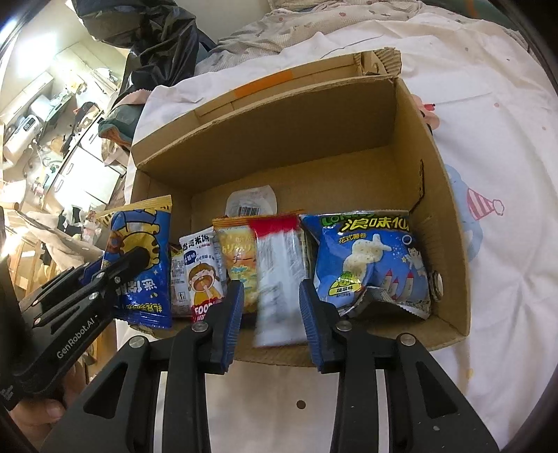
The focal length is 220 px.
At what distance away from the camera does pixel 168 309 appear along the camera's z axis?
150 mm

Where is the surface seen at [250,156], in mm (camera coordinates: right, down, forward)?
(-21, -81, 220)

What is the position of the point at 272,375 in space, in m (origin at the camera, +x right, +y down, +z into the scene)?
(0.002, 0.146, 0.184)

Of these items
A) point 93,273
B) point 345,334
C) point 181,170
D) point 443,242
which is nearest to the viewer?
point 345,334

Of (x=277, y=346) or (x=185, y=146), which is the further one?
(x=185, y=146)

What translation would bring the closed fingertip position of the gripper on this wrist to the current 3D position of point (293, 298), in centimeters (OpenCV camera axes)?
(1.5, 1.0, 1.7)

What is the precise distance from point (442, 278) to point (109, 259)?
242mm

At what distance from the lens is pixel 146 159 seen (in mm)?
205

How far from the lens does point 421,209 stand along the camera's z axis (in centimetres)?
14.1

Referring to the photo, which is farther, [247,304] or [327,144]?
[327,144]

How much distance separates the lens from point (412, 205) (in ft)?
0.535

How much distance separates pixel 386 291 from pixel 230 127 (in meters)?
0.178

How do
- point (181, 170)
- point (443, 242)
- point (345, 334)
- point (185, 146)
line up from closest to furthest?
point (345, 334) < point (443, 242) < point (185, 146) < point (181, 170)

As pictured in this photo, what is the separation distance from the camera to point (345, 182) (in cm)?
21.2

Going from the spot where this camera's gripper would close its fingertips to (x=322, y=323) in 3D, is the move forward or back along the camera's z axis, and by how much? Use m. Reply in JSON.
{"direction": "back", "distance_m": 0.050}

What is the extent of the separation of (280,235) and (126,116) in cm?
52.2

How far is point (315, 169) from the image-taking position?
22.8cm

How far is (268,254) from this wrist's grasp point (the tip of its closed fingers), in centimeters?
4.4

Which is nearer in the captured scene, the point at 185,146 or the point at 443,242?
the point at 443,242

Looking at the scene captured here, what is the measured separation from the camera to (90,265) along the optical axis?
0.128m

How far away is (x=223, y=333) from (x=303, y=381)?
150 mm

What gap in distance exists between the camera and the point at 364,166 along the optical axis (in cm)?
20.6

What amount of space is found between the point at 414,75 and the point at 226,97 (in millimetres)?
343

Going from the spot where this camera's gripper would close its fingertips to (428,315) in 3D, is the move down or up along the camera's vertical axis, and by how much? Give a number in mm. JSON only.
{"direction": "down", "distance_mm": 26}

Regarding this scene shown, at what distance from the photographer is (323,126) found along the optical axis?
174 millimetres

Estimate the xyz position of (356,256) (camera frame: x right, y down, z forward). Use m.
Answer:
(0.056, 0.016, 0.130)

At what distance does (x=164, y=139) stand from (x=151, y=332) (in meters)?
0.248
